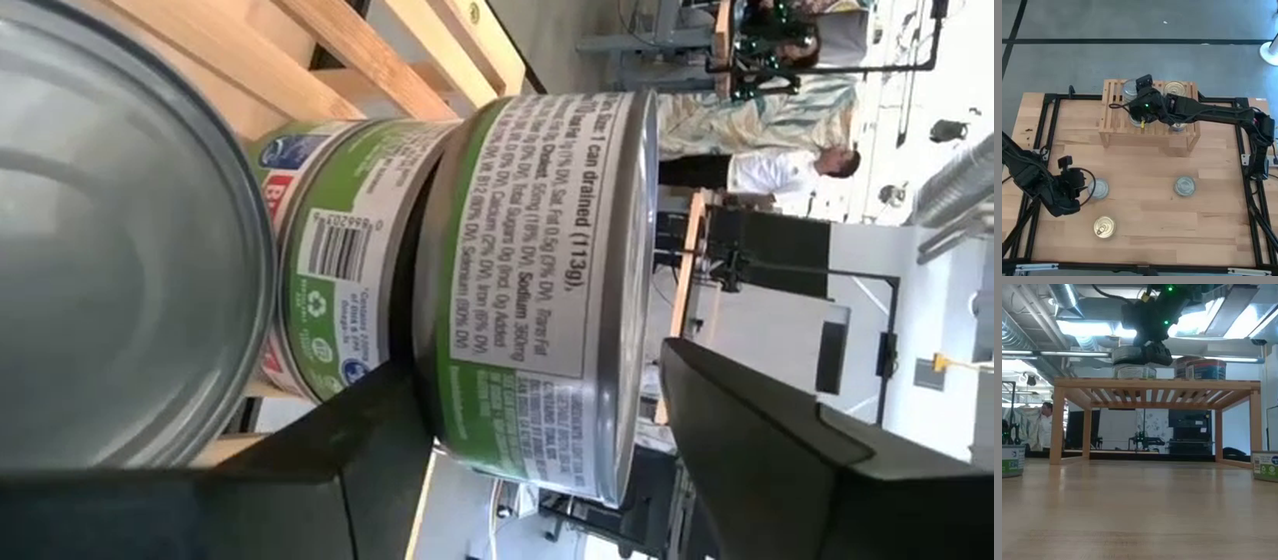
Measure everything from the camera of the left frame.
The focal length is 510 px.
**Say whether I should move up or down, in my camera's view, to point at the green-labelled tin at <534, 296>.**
Up

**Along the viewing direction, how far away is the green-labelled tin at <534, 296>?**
80 millimeters

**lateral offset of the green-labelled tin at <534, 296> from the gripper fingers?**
Left: 5 millimeters

